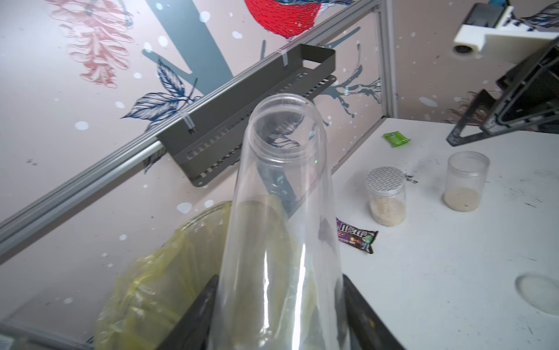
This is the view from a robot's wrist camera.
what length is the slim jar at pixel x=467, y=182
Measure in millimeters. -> I'd put the slim jar at pixel x=467, y=182 at 134mm.
